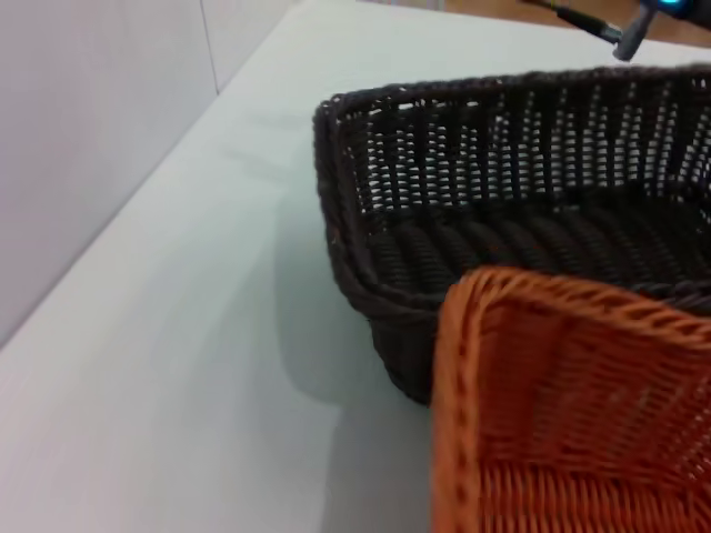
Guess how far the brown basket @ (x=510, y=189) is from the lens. Around 60.5 centimetres
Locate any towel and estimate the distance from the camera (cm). No towel in view, so I can't say.
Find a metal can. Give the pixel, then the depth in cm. I don't see any metal can in this image.
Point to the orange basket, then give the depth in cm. (x=578, y=400), 39.7 centimetres
